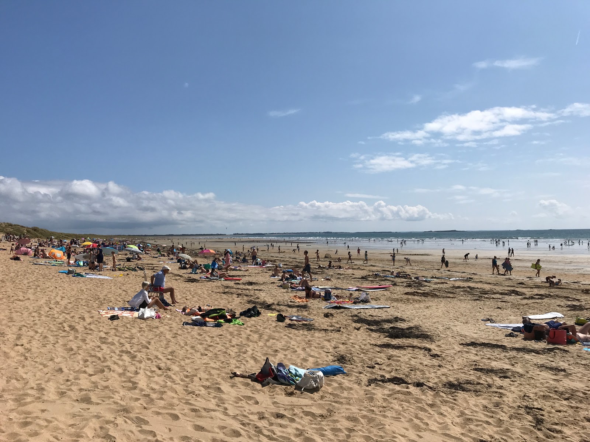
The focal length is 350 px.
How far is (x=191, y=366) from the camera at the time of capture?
22.0 ft

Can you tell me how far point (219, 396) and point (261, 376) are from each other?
90 centimetres

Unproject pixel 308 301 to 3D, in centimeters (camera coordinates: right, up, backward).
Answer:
(55, -340, -1477)

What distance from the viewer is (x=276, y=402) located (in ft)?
17.9

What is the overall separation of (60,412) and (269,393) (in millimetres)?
2936

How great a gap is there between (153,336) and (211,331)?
1.48 meters

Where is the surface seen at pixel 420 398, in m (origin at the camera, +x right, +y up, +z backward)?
(2.07, -2.94, -5.76)

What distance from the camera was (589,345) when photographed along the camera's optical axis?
895 cm

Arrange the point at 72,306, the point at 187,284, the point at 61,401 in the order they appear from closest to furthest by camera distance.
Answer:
the point at 61,401, the point at 72,306, the point at 187,284

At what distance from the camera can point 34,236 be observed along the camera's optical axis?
59031 millimetres

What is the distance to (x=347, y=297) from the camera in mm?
15695

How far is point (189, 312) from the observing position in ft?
36.3

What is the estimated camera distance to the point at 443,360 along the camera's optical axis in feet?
25.4

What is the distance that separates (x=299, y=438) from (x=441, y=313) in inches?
402

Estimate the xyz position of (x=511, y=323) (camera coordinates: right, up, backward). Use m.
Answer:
(7.24, -3.42, -11.66)

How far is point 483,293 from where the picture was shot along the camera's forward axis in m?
18.0

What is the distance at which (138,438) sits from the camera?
4.17m

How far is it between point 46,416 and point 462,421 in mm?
5687

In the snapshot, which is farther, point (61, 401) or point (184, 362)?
point (184, 362)

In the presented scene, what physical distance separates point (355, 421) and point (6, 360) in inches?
241

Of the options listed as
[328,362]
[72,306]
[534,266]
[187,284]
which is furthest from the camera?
[534,266]

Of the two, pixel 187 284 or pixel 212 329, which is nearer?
pixel 212 329

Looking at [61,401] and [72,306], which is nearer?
[61,401]
